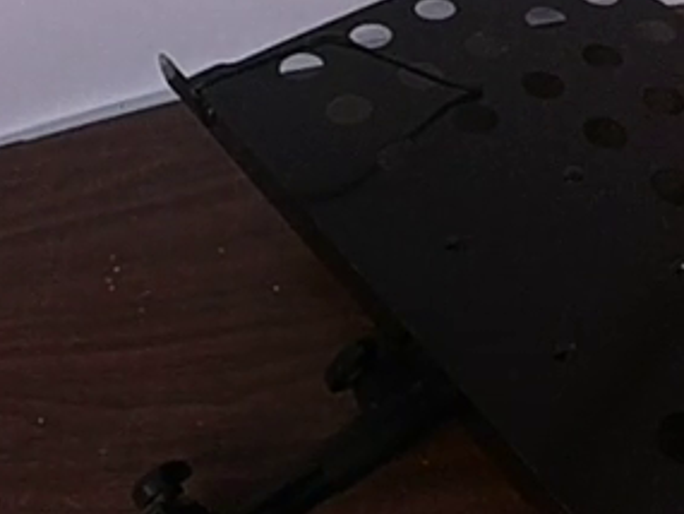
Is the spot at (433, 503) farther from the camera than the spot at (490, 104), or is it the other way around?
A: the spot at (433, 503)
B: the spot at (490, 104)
B
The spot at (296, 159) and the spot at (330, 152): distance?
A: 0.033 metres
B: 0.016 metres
B
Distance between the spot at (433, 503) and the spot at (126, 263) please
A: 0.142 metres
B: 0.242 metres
B
